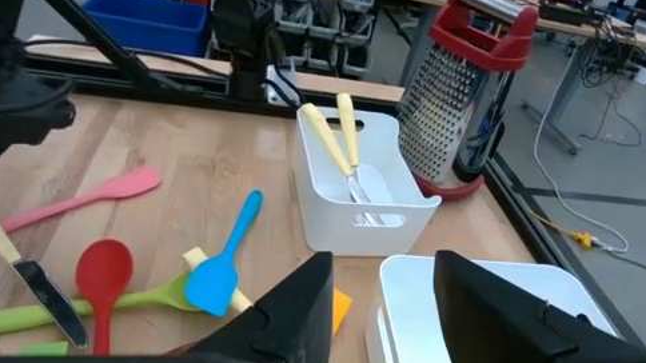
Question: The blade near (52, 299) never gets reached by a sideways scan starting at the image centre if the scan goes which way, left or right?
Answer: Right

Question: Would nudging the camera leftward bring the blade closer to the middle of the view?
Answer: Yes

